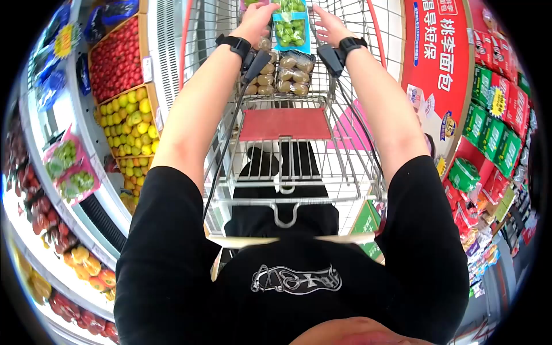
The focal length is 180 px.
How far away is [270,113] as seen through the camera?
0.57 metres

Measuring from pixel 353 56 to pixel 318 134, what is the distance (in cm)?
26.4

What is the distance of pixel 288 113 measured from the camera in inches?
22.55

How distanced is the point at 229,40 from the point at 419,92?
1.22m

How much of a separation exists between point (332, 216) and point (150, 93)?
0.78 m

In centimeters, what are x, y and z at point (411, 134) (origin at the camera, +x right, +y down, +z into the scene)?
(18.5, -5.3, 17.8)

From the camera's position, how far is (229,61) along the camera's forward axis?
233 mm

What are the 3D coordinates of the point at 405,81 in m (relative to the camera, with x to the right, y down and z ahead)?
(0.965, -0.672, 0.885)

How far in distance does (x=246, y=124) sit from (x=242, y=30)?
32.2 cm

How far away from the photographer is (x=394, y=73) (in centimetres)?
93.6

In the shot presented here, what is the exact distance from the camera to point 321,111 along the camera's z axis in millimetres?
582

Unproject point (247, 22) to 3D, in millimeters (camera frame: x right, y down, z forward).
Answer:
(-45, -267, 224)

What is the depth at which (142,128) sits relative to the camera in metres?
0.55

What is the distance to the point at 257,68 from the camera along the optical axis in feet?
0.92

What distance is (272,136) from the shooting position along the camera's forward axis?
49.4 centimetres

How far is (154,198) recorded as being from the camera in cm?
15.3

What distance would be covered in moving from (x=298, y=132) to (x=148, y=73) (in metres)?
0.56
